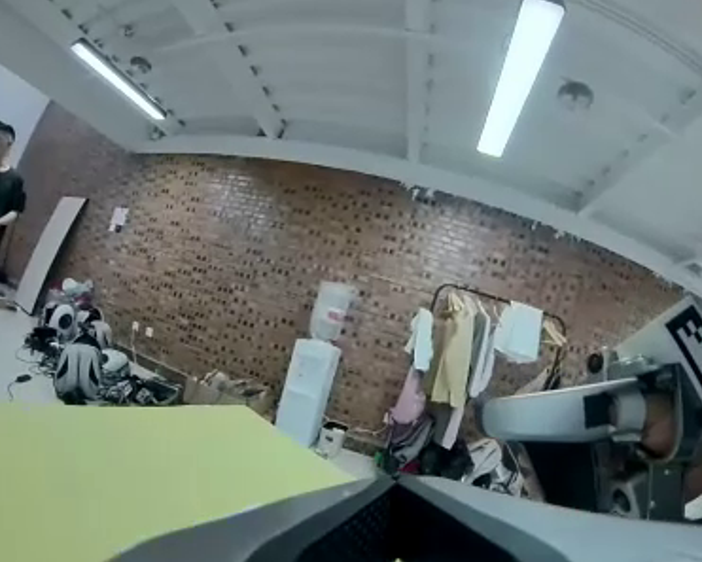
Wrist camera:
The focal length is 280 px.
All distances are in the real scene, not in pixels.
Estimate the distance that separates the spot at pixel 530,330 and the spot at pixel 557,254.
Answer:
roughly 0.99 m
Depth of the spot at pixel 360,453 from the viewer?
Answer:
roughly 2.16 m
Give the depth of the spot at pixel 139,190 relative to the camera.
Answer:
roughly 3.29 m
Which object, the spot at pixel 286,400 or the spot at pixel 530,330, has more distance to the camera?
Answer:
the spot at pixel 286,400
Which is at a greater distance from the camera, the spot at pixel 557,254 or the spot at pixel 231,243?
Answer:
the spot at pixel 231,243
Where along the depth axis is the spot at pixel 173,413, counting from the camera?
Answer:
roughly 0.55 m
